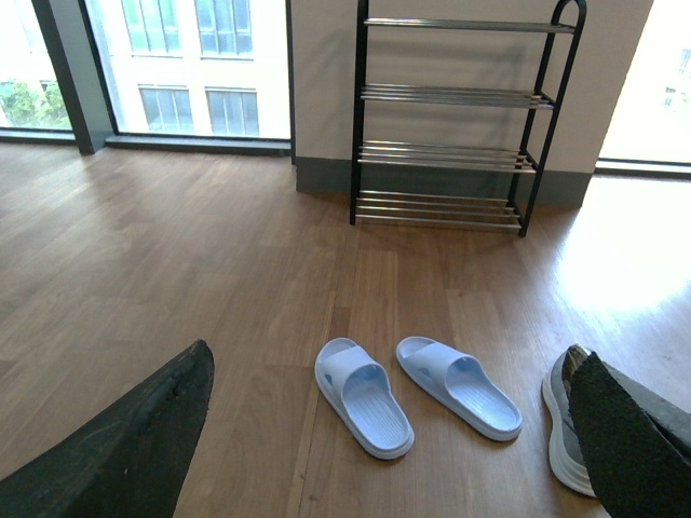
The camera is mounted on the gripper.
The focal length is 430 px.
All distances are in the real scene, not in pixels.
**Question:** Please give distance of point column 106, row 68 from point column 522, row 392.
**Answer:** 1.931 m

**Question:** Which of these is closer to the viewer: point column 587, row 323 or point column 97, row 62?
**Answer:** Point column 587, row 323

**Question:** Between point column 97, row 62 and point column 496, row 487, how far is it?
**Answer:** 1.996 m

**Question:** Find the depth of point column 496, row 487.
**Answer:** 0.597 m

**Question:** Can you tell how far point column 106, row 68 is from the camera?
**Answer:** 1.751 m

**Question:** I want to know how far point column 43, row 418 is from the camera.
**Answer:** 0.672 m

